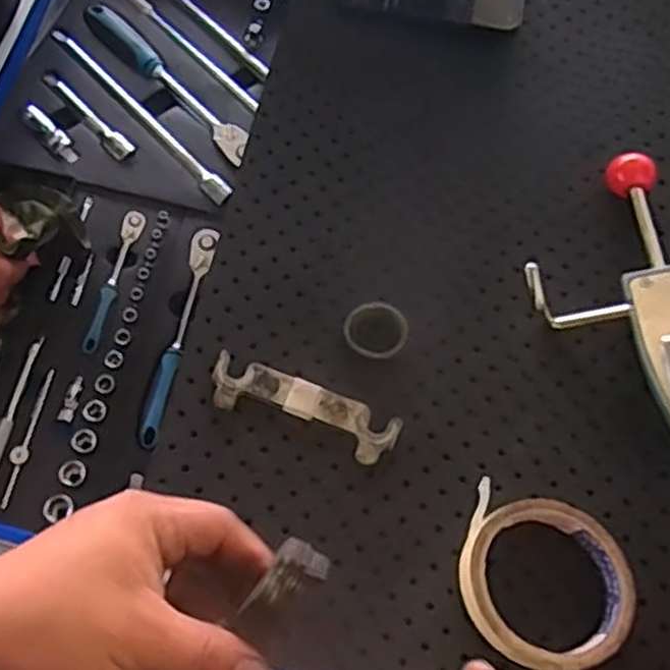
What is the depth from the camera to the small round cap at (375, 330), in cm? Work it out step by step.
Opposite edges: (342, 329), (408, 329)
True size parallel to the image plane ~ 4.3 cm
Size in pixels = 408 - 342 = 66 px
Focal length ~ 770 px
Distance = focal length * true size / size in pixels = 770 * 4.3 / 66 = 50.2 cm
